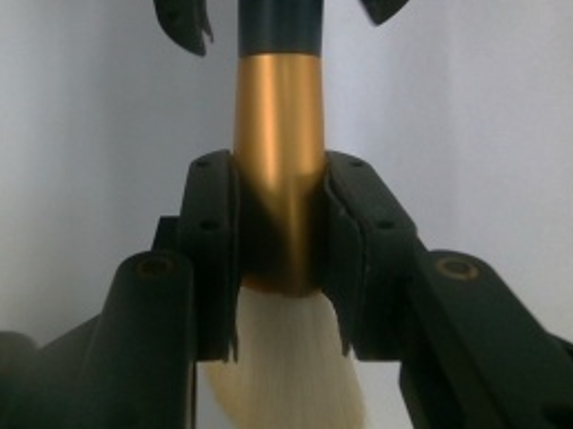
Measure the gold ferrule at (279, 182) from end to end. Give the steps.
Actual span ~ 4.0 cm
Edges: (279, 54), (279, 292)
Apparent span = 292 - 54 = 238 px
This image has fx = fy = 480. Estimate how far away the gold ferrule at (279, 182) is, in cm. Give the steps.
Depth = focal length * actual span / apparent span = 480 * 4.0 / 238 = 8.1 cm
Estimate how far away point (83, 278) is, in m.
0.178
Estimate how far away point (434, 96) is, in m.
0.170
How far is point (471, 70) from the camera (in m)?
0.169
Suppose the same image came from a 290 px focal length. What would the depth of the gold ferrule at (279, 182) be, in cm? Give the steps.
Depth = focal length * actual span / apparent span = 290 * 4.0 / 238 = 4.9 cm
